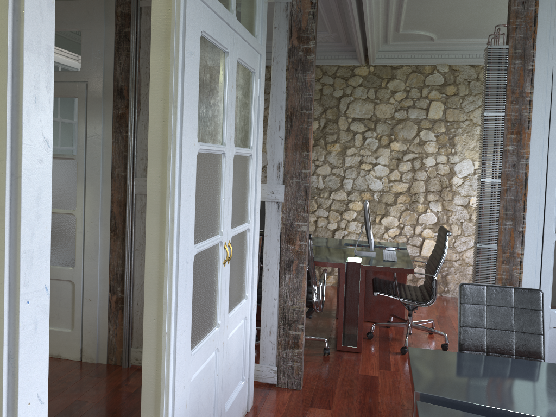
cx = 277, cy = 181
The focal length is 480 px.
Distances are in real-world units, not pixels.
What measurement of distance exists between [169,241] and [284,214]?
5.04ft

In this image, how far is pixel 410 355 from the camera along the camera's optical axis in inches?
89.3

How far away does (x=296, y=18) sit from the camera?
3196 millimetres

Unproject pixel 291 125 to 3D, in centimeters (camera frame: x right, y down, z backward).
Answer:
(9, -38, -322)

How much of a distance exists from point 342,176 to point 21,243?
17.1 ft

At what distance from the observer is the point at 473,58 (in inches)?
221

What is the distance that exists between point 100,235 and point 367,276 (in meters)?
2.55

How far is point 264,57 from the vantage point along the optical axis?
9.59 ft

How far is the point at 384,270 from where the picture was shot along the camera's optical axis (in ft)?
12.8

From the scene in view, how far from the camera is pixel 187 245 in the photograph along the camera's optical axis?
6.15 feet

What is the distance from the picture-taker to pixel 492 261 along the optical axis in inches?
114

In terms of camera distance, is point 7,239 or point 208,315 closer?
point 7,239

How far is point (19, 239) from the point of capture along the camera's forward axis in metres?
0.99

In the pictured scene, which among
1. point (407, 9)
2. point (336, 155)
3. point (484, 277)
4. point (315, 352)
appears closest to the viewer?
point (484, 277)

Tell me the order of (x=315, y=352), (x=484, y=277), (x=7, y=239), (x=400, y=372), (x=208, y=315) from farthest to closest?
(x=315, y=352)
(x=400, y=372)
(x=484, y=277)
(x=208, y=315)
(x=7, y=239)

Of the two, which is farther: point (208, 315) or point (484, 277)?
point (484, 277)

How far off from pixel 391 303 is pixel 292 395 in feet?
5.99

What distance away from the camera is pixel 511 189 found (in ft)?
9.41

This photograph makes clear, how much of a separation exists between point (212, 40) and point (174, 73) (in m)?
0.41

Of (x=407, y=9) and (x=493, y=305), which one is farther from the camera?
(x=407, y=9)

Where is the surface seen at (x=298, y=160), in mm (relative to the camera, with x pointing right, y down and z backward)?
(137, -142, -3223)

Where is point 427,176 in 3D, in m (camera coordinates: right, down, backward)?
(1.81, -0.06, -5.82)

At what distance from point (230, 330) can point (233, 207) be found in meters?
0.65
